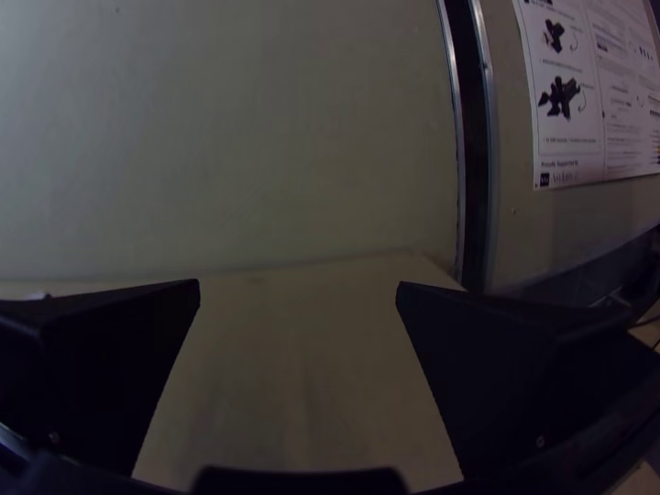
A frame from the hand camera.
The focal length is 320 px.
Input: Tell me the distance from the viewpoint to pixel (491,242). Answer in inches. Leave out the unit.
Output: 25.3
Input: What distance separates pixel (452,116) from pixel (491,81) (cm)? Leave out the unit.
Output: 12.8
